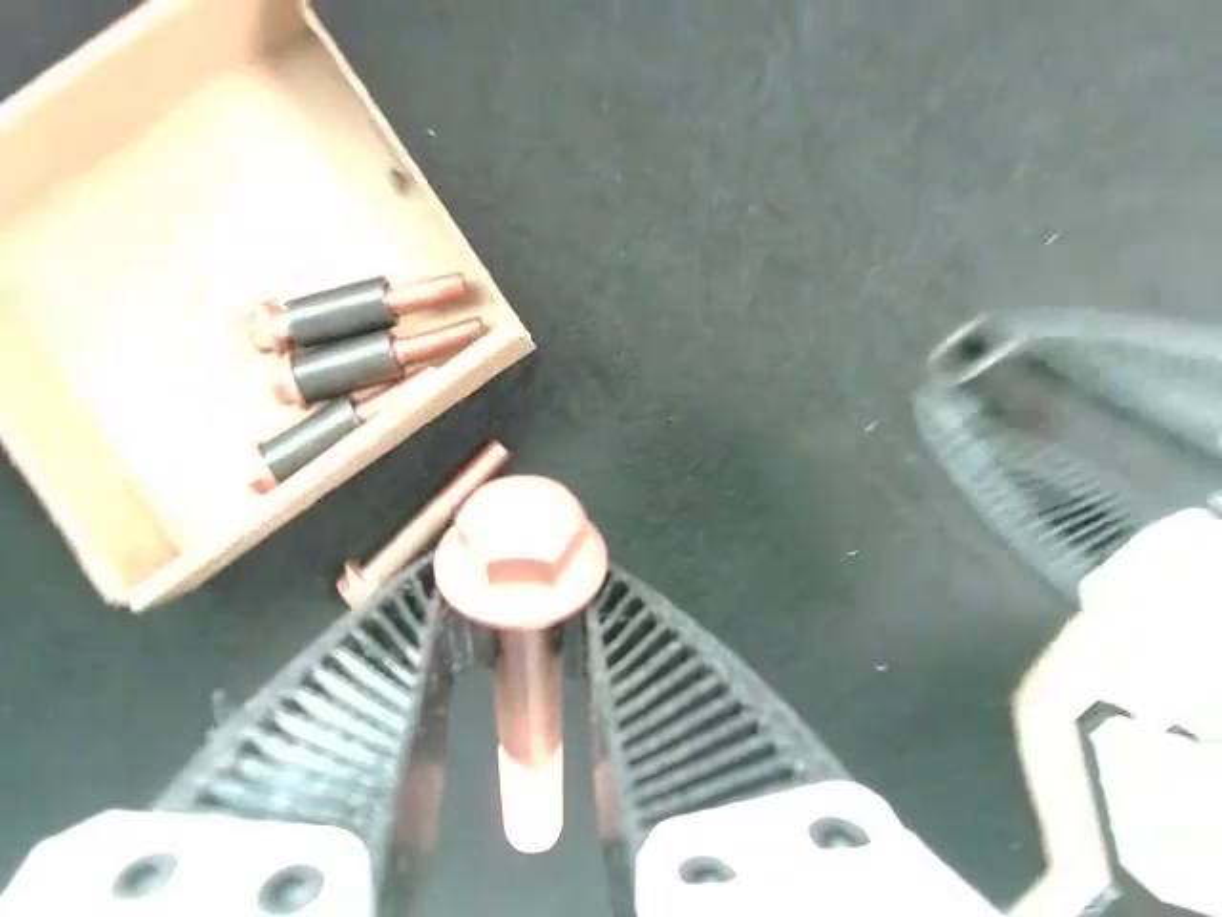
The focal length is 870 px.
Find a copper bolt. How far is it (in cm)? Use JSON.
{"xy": [493, 457], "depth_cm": 30.7}
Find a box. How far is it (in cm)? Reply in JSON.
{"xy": [201, 167], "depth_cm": 31.9}
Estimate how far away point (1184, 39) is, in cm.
30.6
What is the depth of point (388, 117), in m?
0.320
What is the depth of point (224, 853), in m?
0.070
